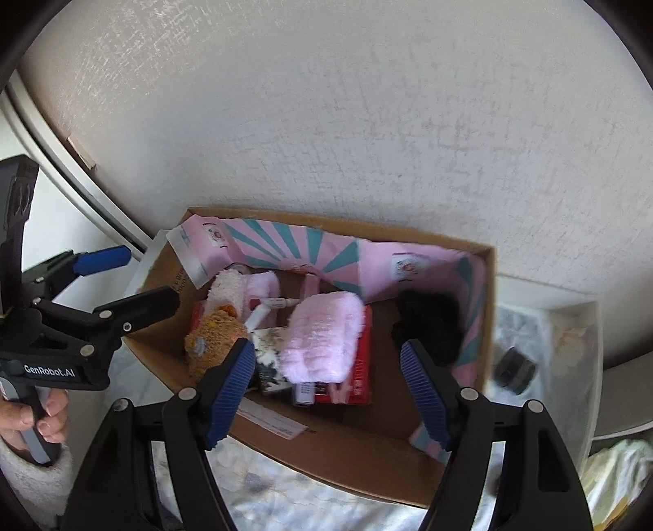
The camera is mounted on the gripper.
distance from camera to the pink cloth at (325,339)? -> ~0.161 m.
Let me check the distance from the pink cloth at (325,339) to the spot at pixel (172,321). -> ~0.201 m.
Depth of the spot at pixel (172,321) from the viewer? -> ~0.250 m.
